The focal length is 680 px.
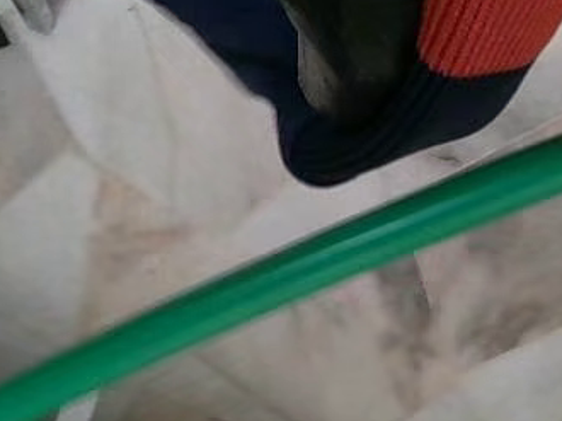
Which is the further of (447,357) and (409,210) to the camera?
(447,357)

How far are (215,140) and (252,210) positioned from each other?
0.320ft

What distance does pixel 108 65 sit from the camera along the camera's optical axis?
744 millimetres

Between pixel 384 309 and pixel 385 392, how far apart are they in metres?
0.142

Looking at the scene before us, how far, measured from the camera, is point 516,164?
0.070m

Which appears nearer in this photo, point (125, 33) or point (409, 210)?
point (409, 210)

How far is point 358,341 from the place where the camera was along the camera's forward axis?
911 mm

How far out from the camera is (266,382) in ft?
3.086

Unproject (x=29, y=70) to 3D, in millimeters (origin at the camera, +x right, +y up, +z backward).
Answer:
(-265, 150, -749)

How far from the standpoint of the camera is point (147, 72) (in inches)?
29.35

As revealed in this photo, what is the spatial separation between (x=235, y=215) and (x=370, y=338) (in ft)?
0.832

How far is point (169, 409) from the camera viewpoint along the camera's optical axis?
95.7 centimetres

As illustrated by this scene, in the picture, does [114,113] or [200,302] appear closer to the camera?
[200,302]

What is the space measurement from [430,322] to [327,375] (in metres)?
0.159

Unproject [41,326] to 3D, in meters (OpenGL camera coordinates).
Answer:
(-0.300, -0.145, -0.903)

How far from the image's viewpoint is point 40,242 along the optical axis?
33.52 inches

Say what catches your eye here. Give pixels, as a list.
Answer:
- red band (498, 12)

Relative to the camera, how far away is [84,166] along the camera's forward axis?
801 mm
